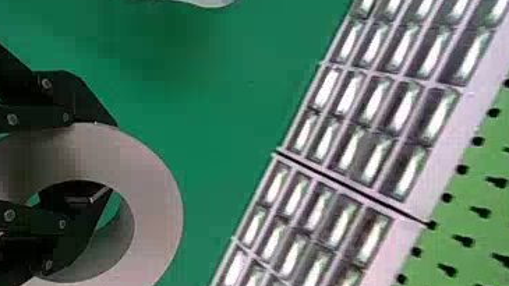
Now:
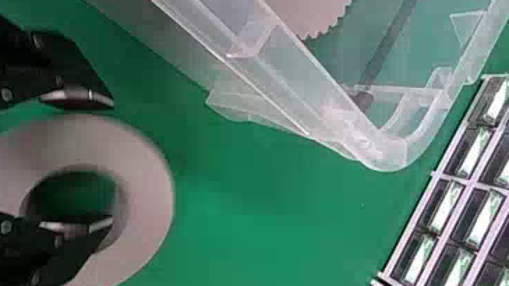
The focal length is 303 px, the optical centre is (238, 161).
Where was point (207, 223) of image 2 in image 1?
[113, 92]
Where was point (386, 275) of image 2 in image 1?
[283, 148]
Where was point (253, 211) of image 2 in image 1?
[154, 84]
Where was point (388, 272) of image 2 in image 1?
[284, 145]
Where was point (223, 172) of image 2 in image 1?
[122, 47]
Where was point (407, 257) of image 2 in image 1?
[298, 131]
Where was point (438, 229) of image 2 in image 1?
[321, 107]
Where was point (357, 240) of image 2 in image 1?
[255, 117]
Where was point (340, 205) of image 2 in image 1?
[236, 85]
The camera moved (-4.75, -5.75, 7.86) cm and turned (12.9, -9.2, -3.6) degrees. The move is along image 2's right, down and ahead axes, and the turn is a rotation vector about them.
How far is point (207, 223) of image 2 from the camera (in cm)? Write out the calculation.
In image 1: (113, 92)
Lens distortion: small
Corrected for the turn = (113, 92) rotated by (-12.9, 9.2, 3.6) degrees = (172, 157)
Parallax in y = 157 - 223 = -66 px
Pixels from centre = 157 - 161 = -4 px
Depth = (focal length * move down - pixels from centre * move ahead) / parallax = (303 * (-5.75) - (-4) * 7.86) / (-66) = (-1742.25 - (-31.44)) / (-66) = -1710.81 / (-66) = 25.9 cm
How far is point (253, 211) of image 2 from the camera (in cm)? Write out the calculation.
In image 1: (154, 84)
Lens distortion: small
Corrected for the turn = (154, 84) rotated by (-12.9, 9.2, 3.6) degrees = (209, 152)
Parallax in y = 152 - 211 = -59 px
Pixels from centre = 152 - 161 = -9 px
Depth = (focal length * move down - pixels from centre * move ahead) / parallax = (303 * (-5.75) - (-9) * 7.86) / (-59) = (-1742.25 - (-70.74)) / (-59) = -1671.51 / (-59) = 28.3 cm
